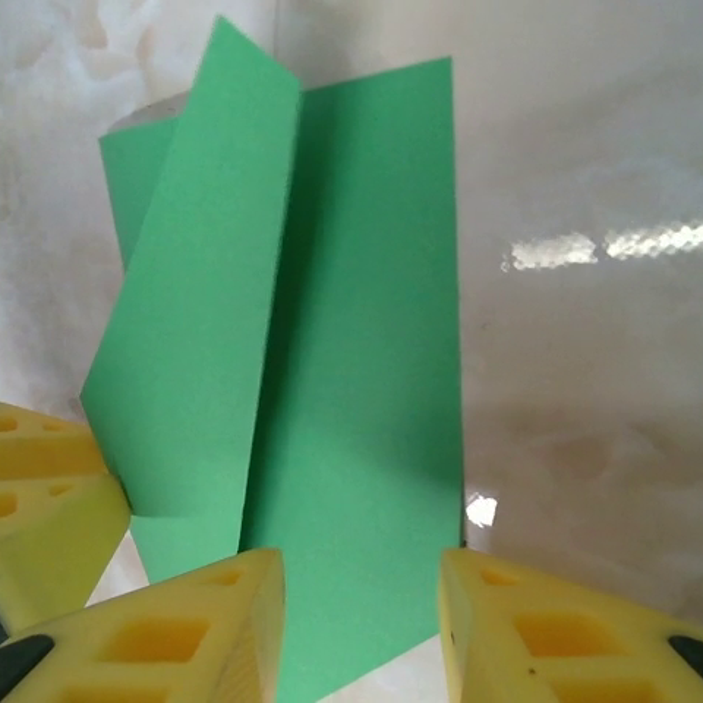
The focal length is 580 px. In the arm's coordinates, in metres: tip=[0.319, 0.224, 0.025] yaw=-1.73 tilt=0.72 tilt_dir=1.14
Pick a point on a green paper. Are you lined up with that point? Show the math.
Green paper: pixel (243, 98)
Going straight down, the gripper lands at: (419, 532)
Error right in the picture ≈ -0.024 m
Error up in the picture ≈ 0.074 m
Picture right, in the arm's axes = (cos(yaw), sin(yaw)) = (cos(-1.73), sin(-1.73)) = (-0.159, -0.987)
Picture up, in the arm's axes = (-sin(yaw), cos(yaw)) = (0.987, -0.159)
Move = error right * picture right + error up * picture up = -0.024 * (-0.159, -0.987) + 0.074 * (0.987, -0.159) = (0.077, 0.012) m
Goal = tip + move = (0.319, 0.224) + (0.077, 0.012) = (0.396, 0.236) m
Distance to move = sqrt(0.077^2 + 0.012^2) = 0.078 m
Lined up (within 0.02 m)? 0.078 >= 0.02, so no
